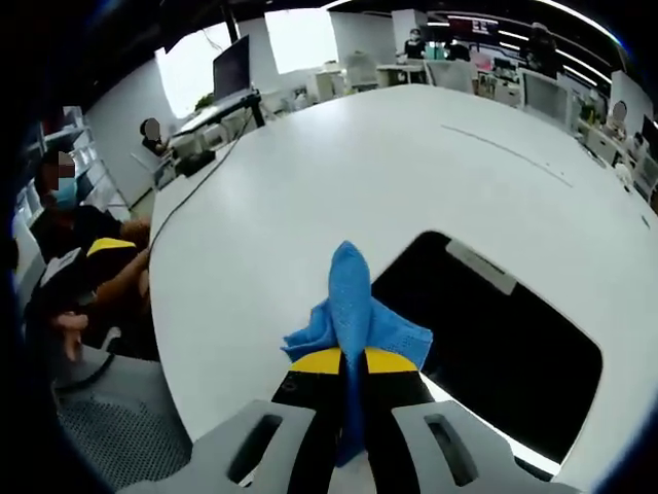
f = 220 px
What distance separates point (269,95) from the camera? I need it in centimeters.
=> 176.6 cm
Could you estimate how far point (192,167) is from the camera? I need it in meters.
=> 0.417 m
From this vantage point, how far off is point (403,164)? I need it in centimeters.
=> 26.9 cm
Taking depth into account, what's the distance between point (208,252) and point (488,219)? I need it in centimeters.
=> 30.9 cm
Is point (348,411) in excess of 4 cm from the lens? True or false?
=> true
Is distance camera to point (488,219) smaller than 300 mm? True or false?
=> true
